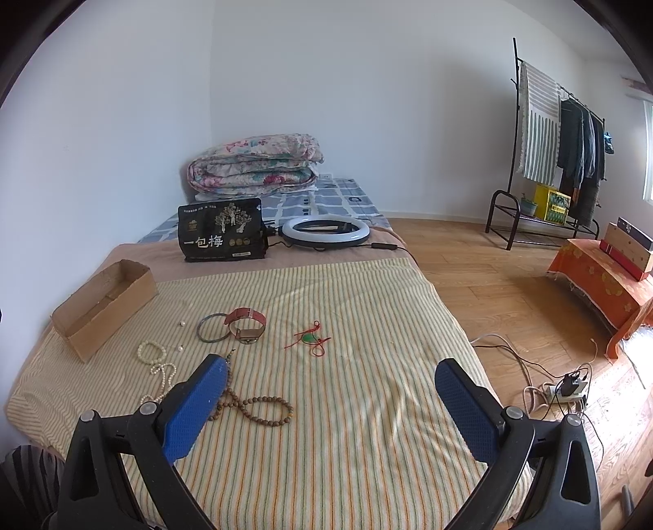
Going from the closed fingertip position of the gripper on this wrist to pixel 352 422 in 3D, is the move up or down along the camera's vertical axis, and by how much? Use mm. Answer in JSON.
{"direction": "down", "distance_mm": 129}

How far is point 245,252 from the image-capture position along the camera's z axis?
60.3cm

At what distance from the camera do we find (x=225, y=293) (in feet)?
1.589

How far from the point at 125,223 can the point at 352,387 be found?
1.012 meters

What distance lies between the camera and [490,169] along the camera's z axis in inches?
65.03

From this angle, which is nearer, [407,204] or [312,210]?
[312,210]

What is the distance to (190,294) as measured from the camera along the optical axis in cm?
47.8

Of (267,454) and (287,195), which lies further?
(287,195)

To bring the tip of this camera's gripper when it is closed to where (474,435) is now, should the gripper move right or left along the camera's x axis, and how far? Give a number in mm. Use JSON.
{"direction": "right", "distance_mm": 50}

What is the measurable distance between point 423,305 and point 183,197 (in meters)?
1.355

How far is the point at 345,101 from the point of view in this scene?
140.0cm

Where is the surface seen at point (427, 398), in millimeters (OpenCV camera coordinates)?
(130, 150, 285)

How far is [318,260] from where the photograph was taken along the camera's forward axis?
1.981 ft

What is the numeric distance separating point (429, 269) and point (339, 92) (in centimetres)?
133.0

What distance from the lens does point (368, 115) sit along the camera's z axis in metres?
1.463

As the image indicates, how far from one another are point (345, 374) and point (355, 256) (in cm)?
35.2

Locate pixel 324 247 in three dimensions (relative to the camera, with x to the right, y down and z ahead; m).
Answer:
(-0.009, -0.093, 0.639)

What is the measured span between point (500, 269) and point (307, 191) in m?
1.212

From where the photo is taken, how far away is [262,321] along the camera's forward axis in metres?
0.368

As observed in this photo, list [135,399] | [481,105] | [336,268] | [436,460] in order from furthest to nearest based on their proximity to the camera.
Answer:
[481,105] > [336,268] > [135,399] > [436,460]

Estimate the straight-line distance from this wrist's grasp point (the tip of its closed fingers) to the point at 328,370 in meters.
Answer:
0.221

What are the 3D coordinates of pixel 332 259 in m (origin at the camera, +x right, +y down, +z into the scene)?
(0.010, -0.057, 0.607)

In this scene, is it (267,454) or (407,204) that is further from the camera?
(407,204)

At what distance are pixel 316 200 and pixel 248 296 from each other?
0.776m

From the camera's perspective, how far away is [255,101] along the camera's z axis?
1352 mm

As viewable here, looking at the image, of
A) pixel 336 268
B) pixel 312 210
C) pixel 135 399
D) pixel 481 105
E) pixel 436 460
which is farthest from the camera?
pixel 481 105

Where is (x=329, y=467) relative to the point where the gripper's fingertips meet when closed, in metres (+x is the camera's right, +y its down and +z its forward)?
(0.001, 0.162, 0.089)
